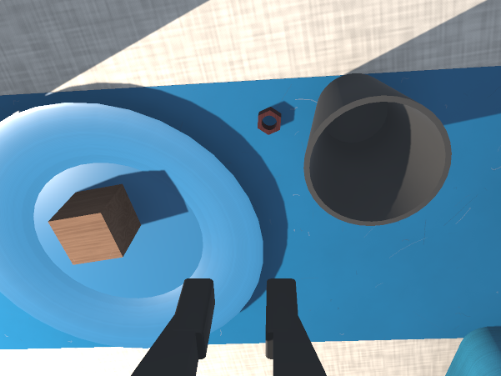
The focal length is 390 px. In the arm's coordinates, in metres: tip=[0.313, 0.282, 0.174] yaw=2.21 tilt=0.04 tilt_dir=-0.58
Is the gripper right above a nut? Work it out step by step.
Nut: at (268, 127)
Where the gripper would land: (267, 112)
Gap right in the image ≈ 0.000 m
Gap up in the image ≈ -0.010 m
Image right, in the arm's axes = (cos(yaw), sin(yaw)) = (cos(2.21), sin(2.21)) = (-0.597, 0.803)
Image up, in the arm's axes = (-sin(yaw), cos(yaw)) = (-0.803, -0.597)
Move = gap right × image right + gap up × image up = 0.000 × (-0.597, 0.803) + (-0.010) × (-0.803, -0.597) = (0.008, 0.006) m
Goal = tip + move = (0.313, 0.282) + (0.008, 0.006) = (0.321, 0.288) m
Distance to move = √(0.008² + 0.006²) = 0.010 m
Lined up (within 0.02 m)? 0.010 < 0.02, so yes
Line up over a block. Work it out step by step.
Block: at (96, 224)
Where the gripper would land: (267, 112)
Gap right in the image ≈ -0.118 m
Gap up in the image ≈ -0.070 m
Image right, in the arm's axes = (cos(yaw), sin(yaw)) = (cos(2.21), sin(2.21)) = (-0.597, 0.803)
Image up, in the arm's axes = (-sin(yaw), cos(yaw)) = (-0.803, -0.597)
Move = gap right × image right + gap up × image up = -0.118 × (-0.597, 0.803) + (-0.070) × (-0.803, -0.597) = (0.127, -0.053) m
Goal = tip + move = (0.313, 0.282) + (0.127, -0.053) = (0.440, 0.229) m
Distance to move = √(0.127² + (-0.053)²) = 0.138 m
Lined up before moving (within 0.02 m)? 0.138 ≥ 0.02, so no
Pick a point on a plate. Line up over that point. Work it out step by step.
Plate: at (165, 202)
Where the gripper would land: (267, 112)
Gap right in the image ≈ -0.081 m
Gap up in the image ≈ -0.076 m
Image right, in the arm's axes = (cos(yaw), sin(yaw)) = (cos(2.21), sin(2.21)) = (-0.597, 0.803)
Image up, in the arm's axes = (-sin(yaw), cos(yaw)) = (-0.803, -0.597)
Move = gap right × image right + gap up × image up = -0.081 × (-0.597, 0.803) + (-0.076) × (-0.803, -0.597) = (0.109, -0.020) m
Goal = tip + move = (0.313, 0.282) + (0.109, -0.020) = (0.422, 0.262) m
Distance to move = √(0.109² + (-0.020)²) = 0.111 m
Lined up before moving (within 0.02 m)? 0.111 ≥ 0.02, so no
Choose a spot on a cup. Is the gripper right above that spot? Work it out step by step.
Cup: at (373, 152)
Where the gripper would land: (267, 112)
Gap right in the image ≈ 0.074 m
Gap up in the image ≈ -0.020 m
Image right, in the arm's axes = (cos(yaw), sin(yaw)) = (cos(2.21), sin(2.21)) = (-0.597, 0.803)
Image up, in the arm's axes = (-sin(yaw), cos(yaw)) = (-0.803, -0.597)
Move = gap right × image right + gap up × image up = 0.074 × (-0.597, 0.803) + (-0.020) × (-0.803, -0.597) = (-0.028, 0.071) m
Goal = tip + move = (0.313, 0.282) + (-0.028, 0.071) = (0.285, 0.353) m
Distance to move = √((-0.028)² + 0.071²) = 0.076 m
Lined up (within 0.02 m)? 0.076 ≥ 0.02, so no
